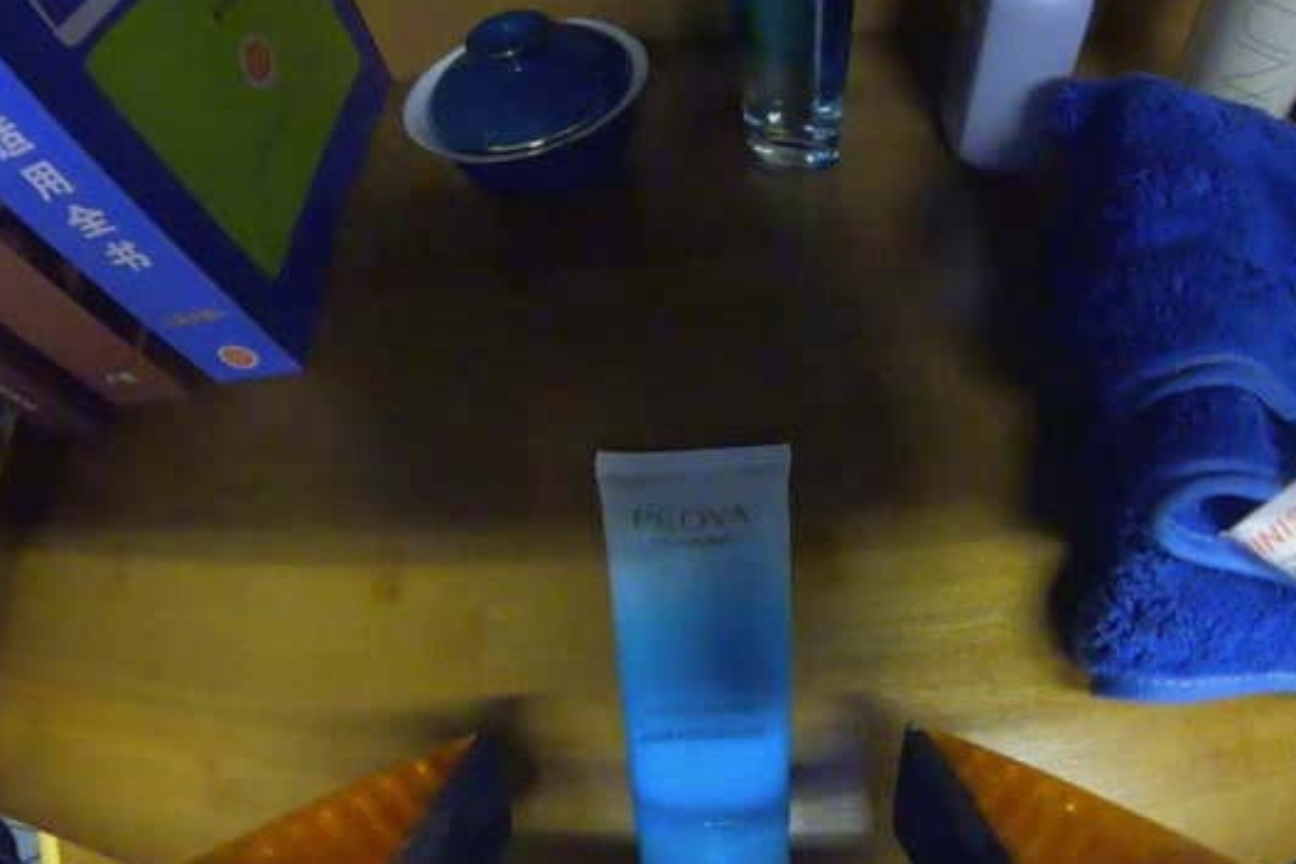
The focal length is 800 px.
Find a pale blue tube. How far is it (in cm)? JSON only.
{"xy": [690, 506], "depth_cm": 19.7}
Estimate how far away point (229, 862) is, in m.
0.084
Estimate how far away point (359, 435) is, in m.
0.219
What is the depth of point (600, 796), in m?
0.169
